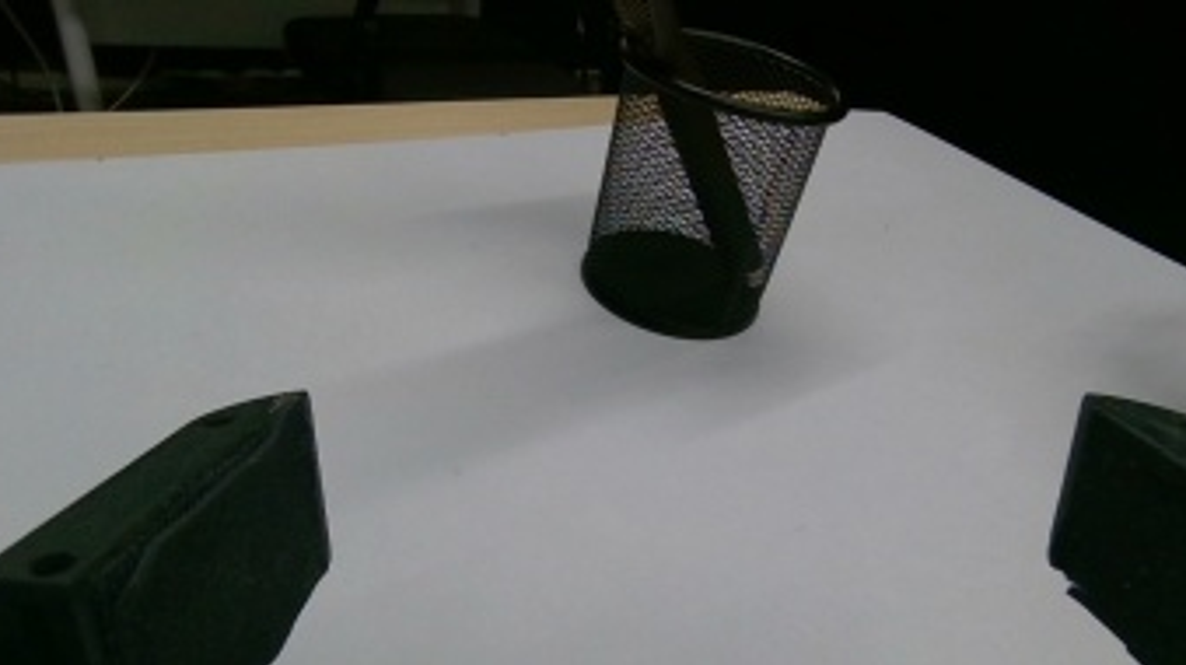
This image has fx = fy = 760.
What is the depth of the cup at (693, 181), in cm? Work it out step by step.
Real size ≈ 7.6 cm
Edge pixels: (609, 145), (789, 223)
Size in pixels = √((789 - 609)² + (223 - 145)²) = 196 px
Depth = focal length · real size / size in pixels = 760 · 7.6 / 196 = 29.5 cm
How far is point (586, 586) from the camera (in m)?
0.21
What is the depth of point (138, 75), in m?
1.67
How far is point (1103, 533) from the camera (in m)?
0.09
